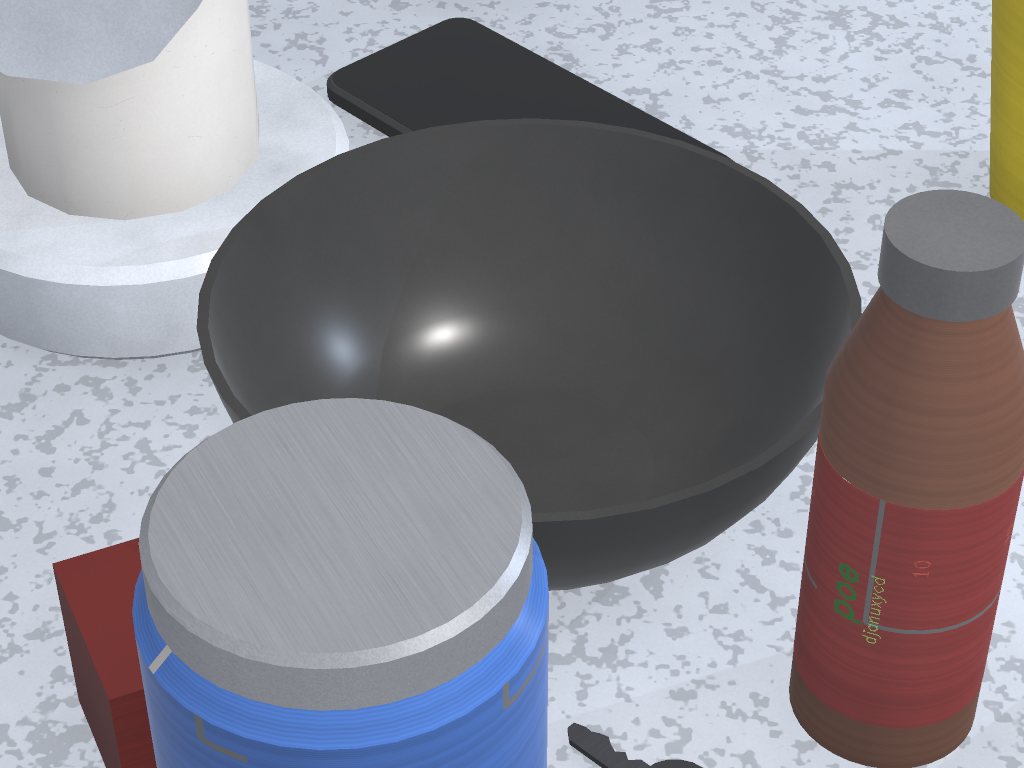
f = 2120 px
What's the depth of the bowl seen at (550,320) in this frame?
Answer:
63.7 cm
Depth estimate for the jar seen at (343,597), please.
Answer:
39.2 cm
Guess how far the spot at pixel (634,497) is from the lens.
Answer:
59.1 cm
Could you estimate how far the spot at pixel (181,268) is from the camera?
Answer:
62.5 cm
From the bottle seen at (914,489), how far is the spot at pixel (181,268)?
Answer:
25.3 cm
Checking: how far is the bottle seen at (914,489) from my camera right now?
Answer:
46.2 cm
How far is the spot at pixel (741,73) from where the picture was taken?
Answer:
77.3 cm
